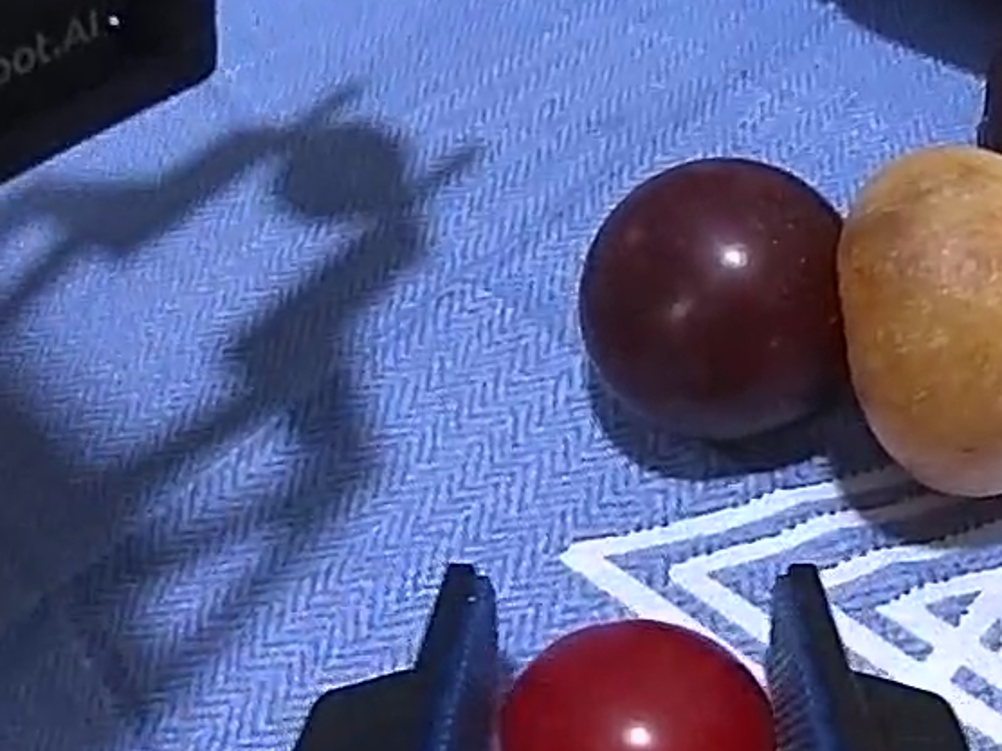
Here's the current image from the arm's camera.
From which side of the photo should a sideways-moving cover start so that the dark plum stays visible longer than the tan fruit located at (970, 341), left or right?
Options: left | right
Answer: right
If I drag the dark plum straight away from the tan fruit located at (970, 341), which way does it move in the image, right or left?
Options: right | left
Answer: left
